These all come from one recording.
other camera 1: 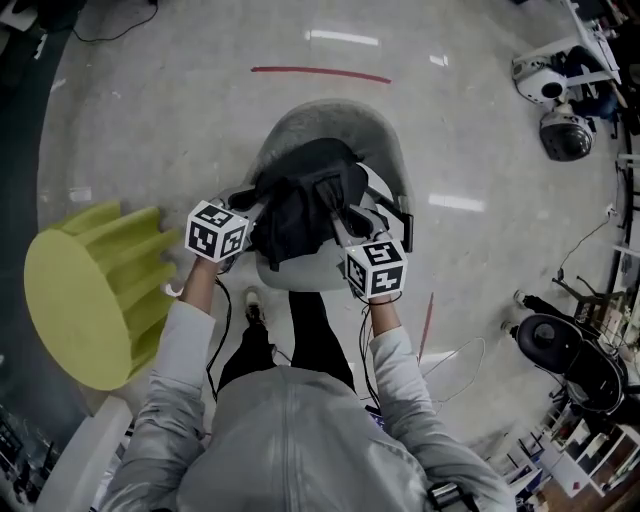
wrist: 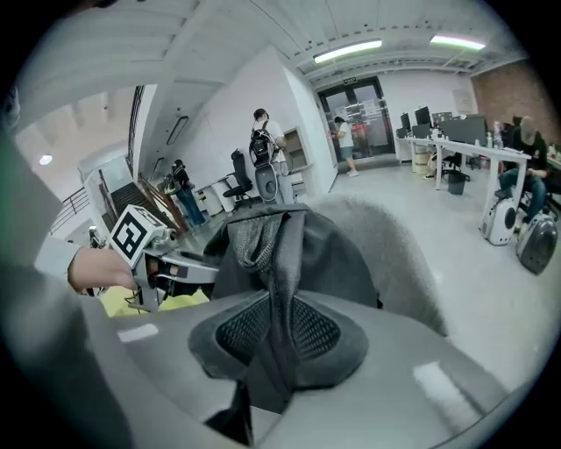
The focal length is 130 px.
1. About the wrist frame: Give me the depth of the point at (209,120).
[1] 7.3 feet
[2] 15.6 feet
1
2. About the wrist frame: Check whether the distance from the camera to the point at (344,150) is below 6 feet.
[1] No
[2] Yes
1
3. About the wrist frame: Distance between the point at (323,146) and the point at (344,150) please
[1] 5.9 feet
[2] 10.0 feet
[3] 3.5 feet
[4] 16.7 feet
3
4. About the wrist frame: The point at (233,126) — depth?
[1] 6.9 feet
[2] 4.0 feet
1
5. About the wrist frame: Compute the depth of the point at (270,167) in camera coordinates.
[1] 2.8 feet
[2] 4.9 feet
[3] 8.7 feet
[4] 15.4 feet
2
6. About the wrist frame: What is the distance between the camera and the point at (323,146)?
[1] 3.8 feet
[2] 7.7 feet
2
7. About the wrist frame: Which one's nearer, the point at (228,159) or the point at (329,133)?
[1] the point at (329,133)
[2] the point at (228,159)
2
